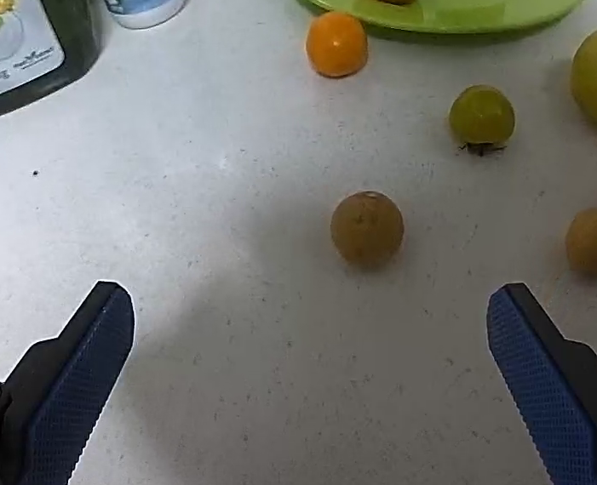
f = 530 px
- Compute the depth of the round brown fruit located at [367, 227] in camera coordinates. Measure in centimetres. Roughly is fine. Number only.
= 19
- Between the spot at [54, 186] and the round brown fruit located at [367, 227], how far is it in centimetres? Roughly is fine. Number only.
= 17
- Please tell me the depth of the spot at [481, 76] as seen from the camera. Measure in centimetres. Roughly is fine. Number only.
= 25
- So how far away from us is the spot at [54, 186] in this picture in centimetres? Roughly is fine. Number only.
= 25
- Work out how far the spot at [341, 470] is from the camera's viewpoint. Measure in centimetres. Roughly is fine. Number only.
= 16
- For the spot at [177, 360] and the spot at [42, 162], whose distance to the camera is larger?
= spot at [42, 162]
